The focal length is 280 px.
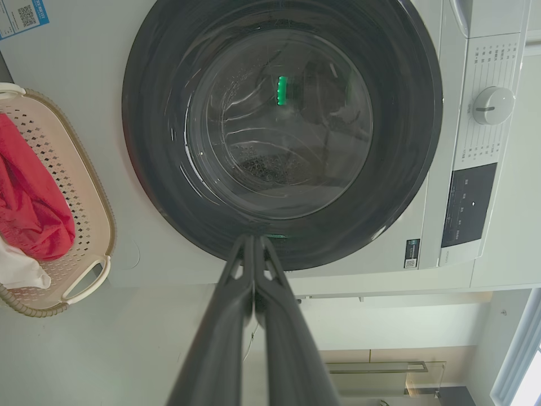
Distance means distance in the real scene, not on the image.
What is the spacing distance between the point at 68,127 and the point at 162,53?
0.595 ft

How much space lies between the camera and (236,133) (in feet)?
1.585

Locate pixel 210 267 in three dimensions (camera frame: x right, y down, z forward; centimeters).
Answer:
(-12.1, 13.2, 54.6)

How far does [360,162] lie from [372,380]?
3.774 metres

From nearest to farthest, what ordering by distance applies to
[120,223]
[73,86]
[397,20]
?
[397,20] → [73,86] → [120,223]

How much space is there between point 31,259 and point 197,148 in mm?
294

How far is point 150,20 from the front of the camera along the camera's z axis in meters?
0.363

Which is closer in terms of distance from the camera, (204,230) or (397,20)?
(397,20)

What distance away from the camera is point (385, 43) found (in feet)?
1.178

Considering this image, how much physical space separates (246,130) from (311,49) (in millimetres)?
157

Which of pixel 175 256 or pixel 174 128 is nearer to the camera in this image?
pixel 174 128

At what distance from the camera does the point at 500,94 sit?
37.0cm

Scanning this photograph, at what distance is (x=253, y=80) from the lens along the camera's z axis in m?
0.446

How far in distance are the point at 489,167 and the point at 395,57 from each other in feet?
0.730

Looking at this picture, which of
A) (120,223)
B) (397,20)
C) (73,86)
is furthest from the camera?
(120,223)

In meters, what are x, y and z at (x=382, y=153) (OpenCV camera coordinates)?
(0.165, -0.073, 0.417)

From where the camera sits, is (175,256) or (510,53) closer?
(510,53)

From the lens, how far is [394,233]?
19.04 inches

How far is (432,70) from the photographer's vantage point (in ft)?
1.128

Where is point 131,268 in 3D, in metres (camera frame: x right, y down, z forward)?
(-0.294, 0.140, 0.560)

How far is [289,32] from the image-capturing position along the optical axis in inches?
15.93

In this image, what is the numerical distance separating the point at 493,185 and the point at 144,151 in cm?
54.3

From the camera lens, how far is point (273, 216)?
1.618 feet
